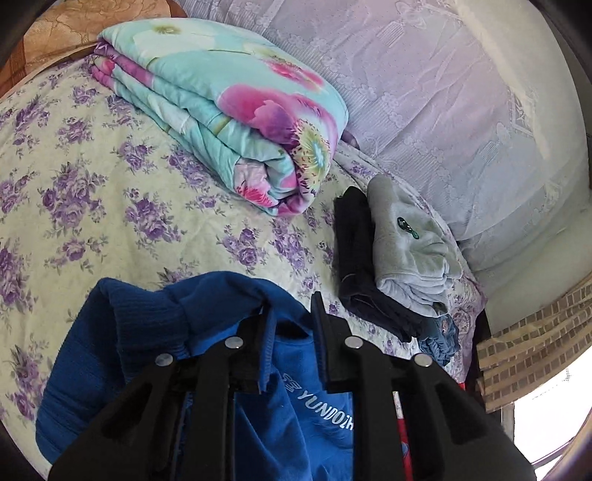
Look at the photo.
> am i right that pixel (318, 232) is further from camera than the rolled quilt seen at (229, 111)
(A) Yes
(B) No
A
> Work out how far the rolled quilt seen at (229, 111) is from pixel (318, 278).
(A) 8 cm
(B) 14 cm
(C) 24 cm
C
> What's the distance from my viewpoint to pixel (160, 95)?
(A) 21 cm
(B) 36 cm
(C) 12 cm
A
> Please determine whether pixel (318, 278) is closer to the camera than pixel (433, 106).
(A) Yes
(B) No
A
